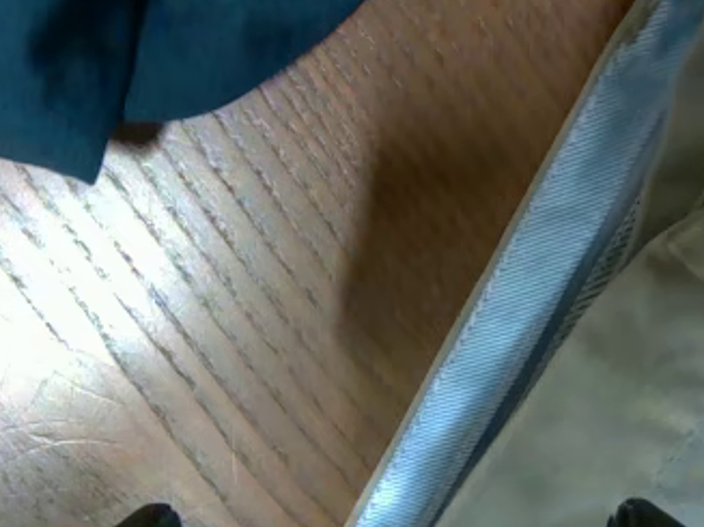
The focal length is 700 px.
Please report the distance between the lens and the spot at pixel x=431, y=67.
(A) 13.9 cm
(B) 8.2 cm
(C) 23.5 cm
(D) 4.9 cm
Answer: A
Find the real distance, not the image one, between the spot at pixel x=431, y=67 and the spot at pixel x=373, y=336.
(A) 3.6 cm
(B) 5.7 cm
Answer: B
How far is the spot at pixel x=50, y=59 from where the picture was taken?
(A) 10.9 cm
(B) 20.6 cm
Answer: A
